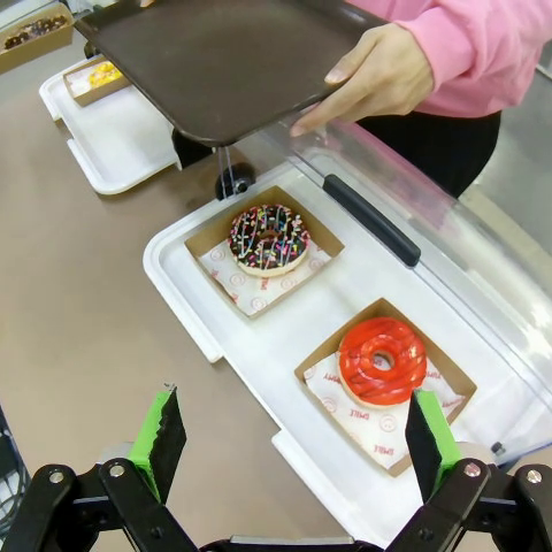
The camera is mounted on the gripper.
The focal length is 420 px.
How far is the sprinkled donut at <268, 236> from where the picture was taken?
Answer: 47.7 cm.
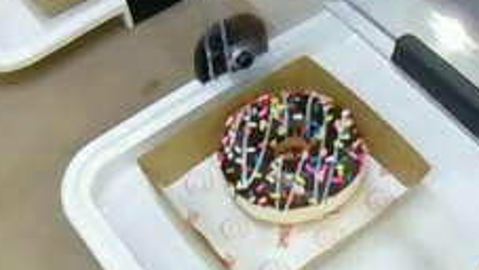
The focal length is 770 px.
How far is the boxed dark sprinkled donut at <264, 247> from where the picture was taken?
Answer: 47.8 cm.
